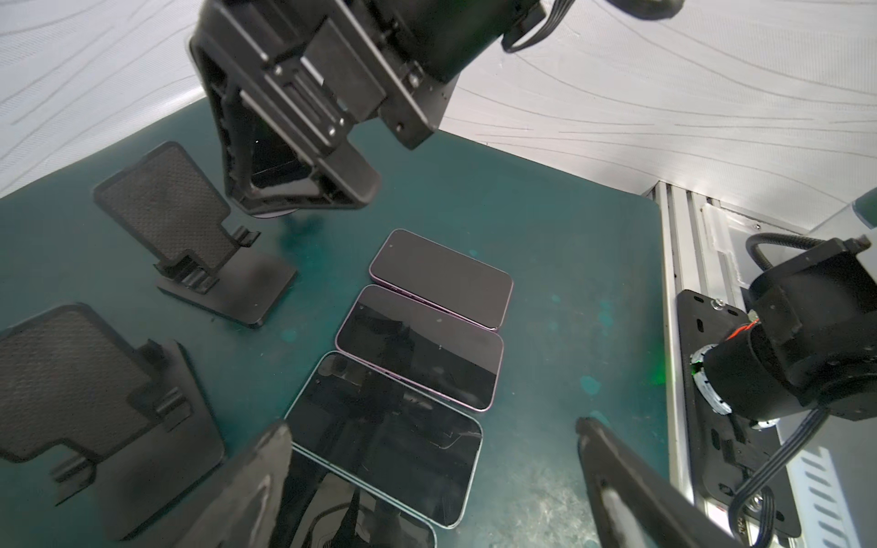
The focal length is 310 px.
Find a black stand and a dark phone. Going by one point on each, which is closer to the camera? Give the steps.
Black stand: pixel (160, 198), depth ≈ 22.8 cm
Dark phone: pixel (418, 267), depth ≈ 33.9 cm
Comparison: 22.8 < 33.9
Answer: black stand
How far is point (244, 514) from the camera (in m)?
0.08
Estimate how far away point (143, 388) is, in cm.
19.2
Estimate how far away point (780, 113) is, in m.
0.37
